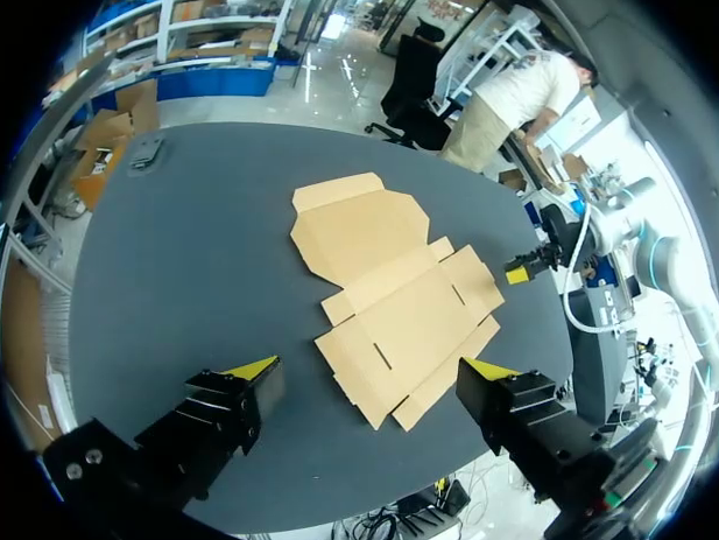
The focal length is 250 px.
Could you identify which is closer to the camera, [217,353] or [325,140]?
[217,353]

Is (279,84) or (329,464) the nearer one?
(329,464)

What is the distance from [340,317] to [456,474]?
1.372 m

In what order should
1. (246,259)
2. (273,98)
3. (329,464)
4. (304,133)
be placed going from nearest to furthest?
(329,464) → (246,259) → (304,133) → (273,98)

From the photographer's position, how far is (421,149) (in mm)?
1728

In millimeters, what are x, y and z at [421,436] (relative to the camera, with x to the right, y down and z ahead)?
(89, 245, 292)

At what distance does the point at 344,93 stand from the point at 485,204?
2.181 m

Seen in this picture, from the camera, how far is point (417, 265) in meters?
0.417

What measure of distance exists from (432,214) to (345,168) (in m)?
0.203

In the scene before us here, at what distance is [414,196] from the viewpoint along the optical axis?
0.491 metres

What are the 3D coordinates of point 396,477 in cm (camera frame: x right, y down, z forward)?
(4.9, 29.4, 25.2)

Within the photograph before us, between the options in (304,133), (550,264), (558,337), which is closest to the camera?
(550,264)

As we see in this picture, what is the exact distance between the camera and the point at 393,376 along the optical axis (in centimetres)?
31.9

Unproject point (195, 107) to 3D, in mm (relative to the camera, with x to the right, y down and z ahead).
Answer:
(-1322, -1296, 1295)

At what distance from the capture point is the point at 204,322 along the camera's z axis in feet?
0.840

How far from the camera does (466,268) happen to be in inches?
18.25

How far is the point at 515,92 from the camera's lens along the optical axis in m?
0.748

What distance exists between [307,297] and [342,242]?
107 millimetres

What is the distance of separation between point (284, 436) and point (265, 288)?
0.191 meters

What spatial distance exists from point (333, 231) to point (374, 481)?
1.243ft

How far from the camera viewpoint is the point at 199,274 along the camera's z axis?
0.907 feet

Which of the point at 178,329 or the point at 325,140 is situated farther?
the point at 325,140

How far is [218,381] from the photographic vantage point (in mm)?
76
